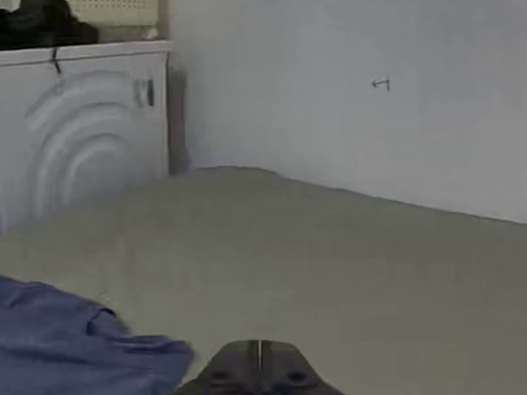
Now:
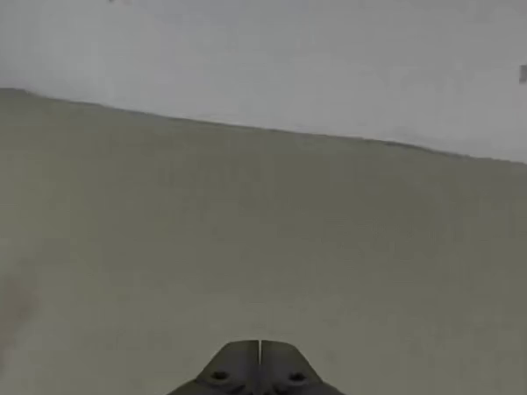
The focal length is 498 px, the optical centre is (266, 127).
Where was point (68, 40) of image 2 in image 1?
[323, 123]
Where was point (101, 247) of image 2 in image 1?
[450, 370]
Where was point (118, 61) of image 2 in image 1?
[379, 149]
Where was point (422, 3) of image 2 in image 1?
out of view
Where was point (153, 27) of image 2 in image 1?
[421, 115]
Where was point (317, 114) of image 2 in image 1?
out of view
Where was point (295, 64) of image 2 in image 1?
out of view
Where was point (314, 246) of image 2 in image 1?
out of view
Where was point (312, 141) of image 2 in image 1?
out of view
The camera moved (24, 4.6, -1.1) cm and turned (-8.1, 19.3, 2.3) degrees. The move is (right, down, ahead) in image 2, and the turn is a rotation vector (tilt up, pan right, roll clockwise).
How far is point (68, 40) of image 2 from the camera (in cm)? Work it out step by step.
In image 1: (323, 123)
Lens distortion: too large to triangulate
Depth by eye ≈ 125.4 cm
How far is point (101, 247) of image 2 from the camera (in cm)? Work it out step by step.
In image 1: (450, 370)
Lens distortion: too large to triangulate
Depth by eye ≈ 58.5 cm
